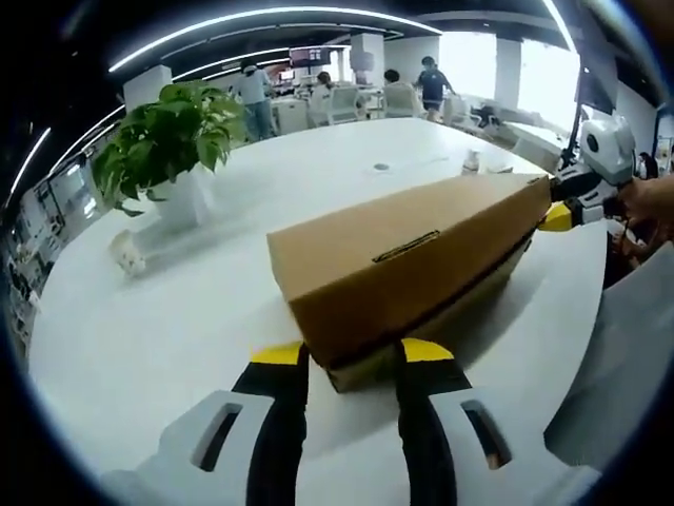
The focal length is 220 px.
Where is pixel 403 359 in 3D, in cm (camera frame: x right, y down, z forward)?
(2.4, 4.9, 8.3)

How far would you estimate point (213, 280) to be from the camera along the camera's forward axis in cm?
29.2

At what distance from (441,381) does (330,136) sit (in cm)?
89.8

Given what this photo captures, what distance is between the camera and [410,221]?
130 mm

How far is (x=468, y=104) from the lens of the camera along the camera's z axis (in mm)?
3554

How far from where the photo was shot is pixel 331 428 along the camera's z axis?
0.154 m

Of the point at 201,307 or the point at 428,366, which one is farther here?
the point at 201,307

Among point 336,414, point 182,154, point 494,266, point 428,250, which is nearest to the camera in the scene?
point 428,250

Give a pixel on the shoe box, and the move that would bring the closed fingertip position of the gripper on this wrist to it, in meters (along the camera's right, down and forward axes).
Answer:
(411, 264), offset (0.032, -0.041, -0.024)

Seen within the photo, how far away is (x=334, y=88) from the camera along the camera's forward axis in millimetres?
2357

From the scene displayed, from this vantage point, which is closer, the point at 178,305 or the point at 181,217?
the point at 178,305

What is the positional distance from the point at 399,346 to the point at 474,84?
225.54 inches

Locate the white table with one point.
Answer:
(158, 327)

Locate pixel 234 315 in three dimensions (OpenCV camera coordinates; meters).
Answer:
(-0.143, 0.091, 0.249)

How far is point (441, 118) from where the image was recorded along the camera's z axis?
2.864m

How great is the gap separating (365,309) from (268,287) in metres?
0.222

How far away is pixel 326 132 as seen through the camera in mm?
880

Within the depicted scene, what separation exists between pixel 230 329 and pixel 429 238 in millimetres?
249

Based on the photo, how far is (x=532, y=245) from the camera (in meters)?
0.311
